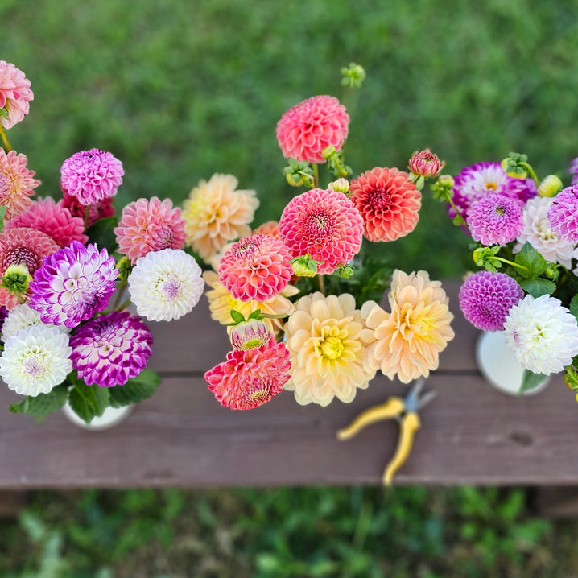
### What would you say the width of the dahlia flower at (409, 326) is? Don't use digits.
Nine centimetres.

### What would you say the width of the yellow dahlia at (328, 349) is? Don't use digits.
Ten centimetres.

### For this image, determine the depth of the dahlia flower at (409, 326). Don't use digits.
Seventy-eight centimetres.

